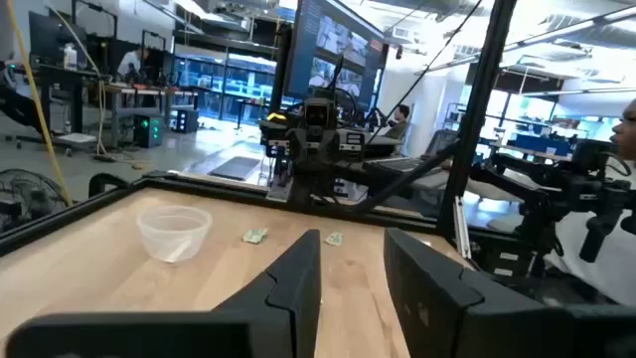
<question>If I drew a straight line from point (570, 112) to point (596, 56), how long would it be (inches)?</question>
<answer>31.5 in</answer>
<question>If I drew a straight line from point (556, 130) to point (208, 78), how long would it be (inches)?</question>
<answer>204.1 in</answer>
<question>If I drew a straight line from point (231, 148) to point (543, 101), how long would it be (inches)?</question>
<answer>182.1 in</answer>
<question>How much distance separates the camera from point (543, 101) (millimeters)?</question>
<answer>4707 mm</answer>
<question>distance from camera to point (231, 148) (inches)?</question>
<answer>181.6 in</answer>
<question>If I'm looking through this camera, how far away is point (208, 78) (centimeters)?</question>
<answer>484.2 cm</answer>
